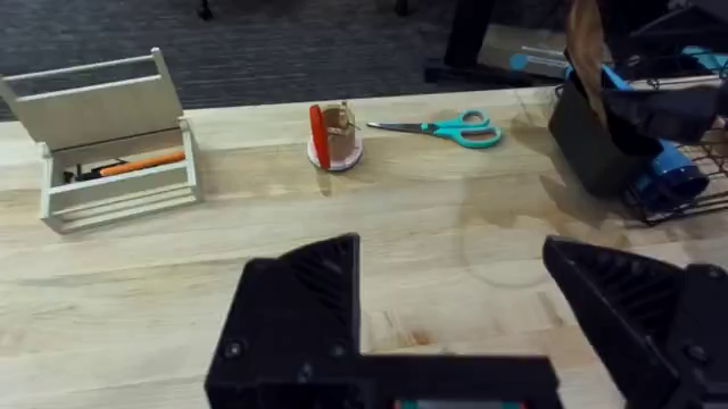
the spot at pixel (276, 164) camera depth (metres) ... 0.61
nearer item, the spot at pixel (171, 42) vs the spot at pixel (253, 209) ... spot at pixel (253, 209)
real distance the spot at pixel (253, 209) to the spot at pixel (545, 147) (metres) ... 0.45
